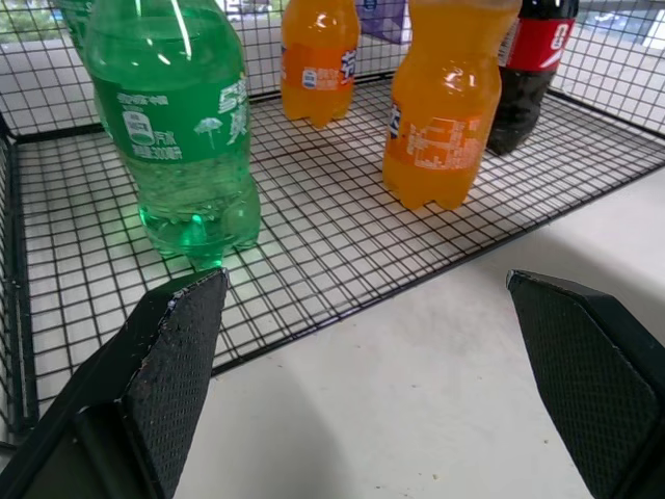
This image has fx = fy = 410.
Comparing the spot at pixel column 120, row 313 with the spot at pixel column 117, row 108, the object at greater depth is the spot at pixel column 120, row 313.
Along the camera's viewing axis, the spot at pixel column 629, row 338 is 2.6 inches out.
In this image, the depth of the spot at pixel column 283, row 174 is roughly 11.7 inches.
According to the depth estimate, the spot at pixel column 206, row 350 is 3.5 inches from the camera.
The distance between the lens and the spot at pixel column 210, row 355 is 3.6 inches.
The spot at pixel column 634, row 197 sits 11.5 inches from the camera.
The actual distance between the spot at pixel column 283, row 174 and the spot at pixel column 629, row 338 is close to 10.0 inches.
